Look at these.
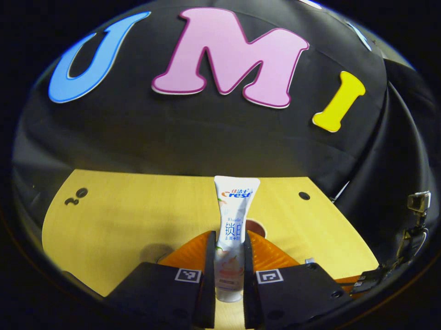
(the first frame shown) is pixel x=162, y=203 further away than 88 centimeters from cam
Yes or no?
no
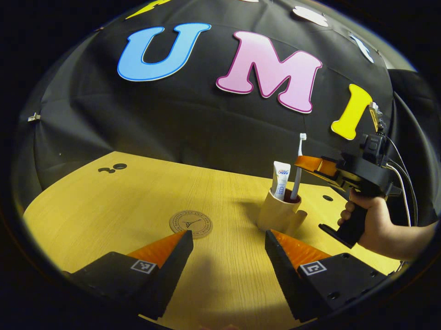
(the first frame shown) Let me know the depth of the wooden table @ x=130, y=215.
Its depth is about 32.9 centimeters.
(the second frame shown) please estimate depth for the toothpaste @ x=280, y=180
Roughly 28.6 centimeters.
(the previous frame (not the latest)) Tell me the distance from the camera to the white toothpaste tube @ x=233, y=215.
Roughly 12.6 centimeters.
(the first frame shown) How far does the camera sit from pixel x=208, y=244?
Roughly 10.4 centimeters from the viewpoint.
